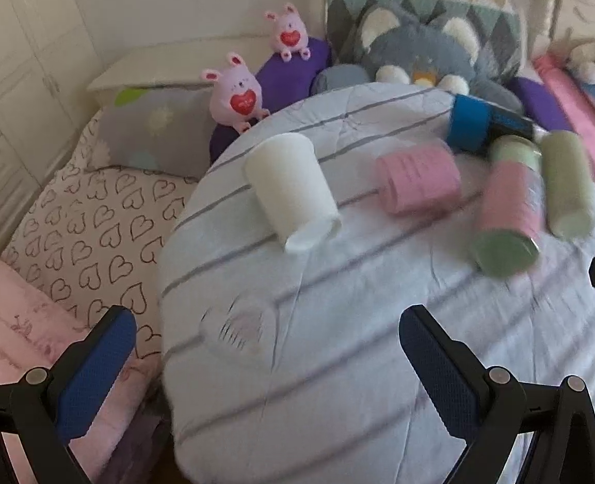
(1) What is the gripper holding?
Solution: nothing
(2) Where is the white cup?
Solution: The white cup is lying on the striped surface, to the left of a pink object.
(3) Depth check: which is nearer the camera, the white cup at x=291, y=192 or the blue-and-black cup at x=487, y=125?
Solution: the white cup
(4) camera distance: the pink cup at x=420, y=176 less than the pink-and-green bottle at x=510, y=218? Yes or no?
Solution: no
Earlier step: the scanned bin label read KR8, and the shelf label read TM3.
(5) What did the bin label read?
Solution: KR8
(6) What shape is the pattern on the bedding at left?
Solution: hearts
